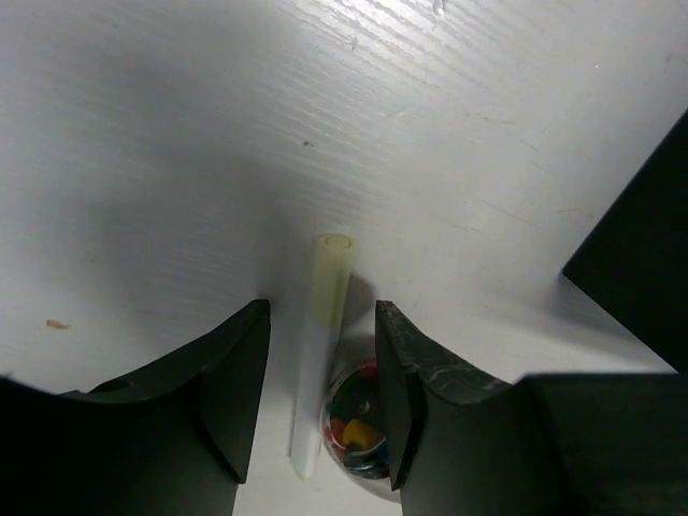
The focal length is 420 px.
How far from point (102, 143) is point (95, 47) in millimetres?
23

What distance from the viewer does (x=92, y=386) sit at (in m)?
0.154

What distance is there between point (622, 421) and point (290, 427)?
172mm

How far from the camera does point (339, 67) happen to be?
0.374 feet

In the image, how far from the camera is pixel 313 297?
0.151m

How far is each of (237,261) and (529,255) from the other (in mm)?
109

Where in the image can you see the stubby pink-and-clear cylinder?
(357,428)

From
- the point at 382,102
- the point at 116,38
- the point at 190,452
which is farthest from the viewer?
the point at 382,102

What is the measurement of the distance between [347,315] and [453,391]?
3.60 inches

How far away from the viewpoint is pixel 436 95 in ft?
0.404

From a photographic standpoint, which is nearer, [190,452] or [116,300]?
[190,452]

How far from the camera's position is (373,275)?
0.152m

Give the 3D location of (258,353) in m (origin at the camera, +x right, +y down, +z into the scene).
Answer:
(-0.025, 0.029, 0.135)

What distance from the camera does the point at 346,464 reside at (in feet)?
0.474

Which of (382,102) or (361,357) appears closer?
(382,102)

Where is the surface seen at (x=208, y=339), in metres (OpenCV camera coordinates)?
(-0.031, 0.019, 0.104)

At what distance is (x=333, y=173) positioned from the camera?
0.130 metres

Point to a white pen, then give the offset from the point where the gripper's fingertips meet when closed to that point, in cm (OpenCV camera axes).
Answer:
(319, 366), offset (-0.1, 2.5, 2.0)

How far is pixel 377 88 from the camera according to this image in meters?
0.119
